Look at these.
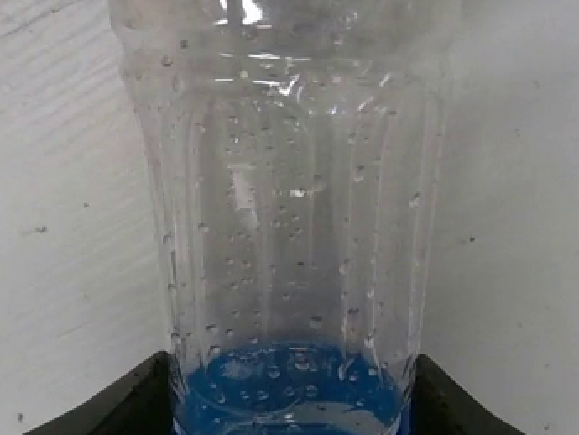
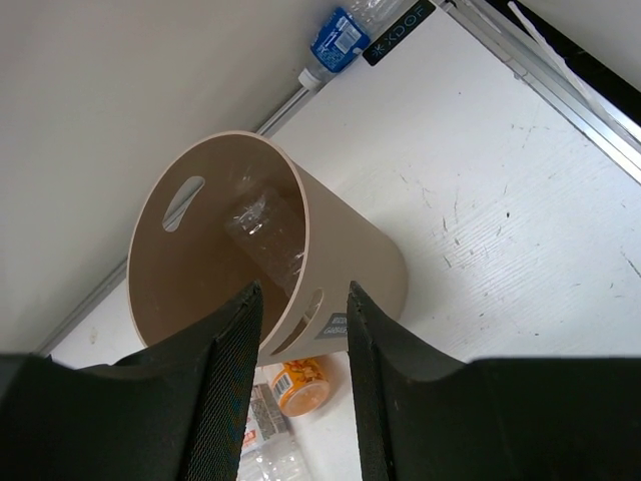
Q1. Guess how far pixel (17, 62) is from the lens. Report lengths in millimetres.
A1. Close to 432 millimeters.

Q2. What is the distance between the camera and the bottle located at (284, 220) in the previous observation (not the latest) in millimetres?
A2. 166 millimeters from the camera.

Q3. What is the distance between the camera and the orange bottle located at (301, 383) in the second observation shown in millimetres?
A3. It's about 436 millimeters away.

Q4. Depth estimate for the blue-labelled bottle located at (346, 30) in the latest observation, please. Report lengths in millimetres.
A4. Its depth is about 539 millimeters.

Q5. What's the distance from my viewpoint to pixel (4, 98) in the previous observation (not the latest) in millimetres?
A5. Approximately 164 millimeters.

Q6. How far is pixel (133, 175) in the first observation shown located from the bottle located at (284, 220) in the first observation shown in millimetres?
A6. My estimate is 40 millimeters.

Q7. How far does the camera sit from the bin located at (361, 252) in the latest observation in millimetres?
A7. About 333 millimeters from the camera.

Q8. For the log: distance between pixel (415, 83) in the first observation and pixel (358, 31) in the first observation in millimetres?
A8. Looks like 19 millimeters.

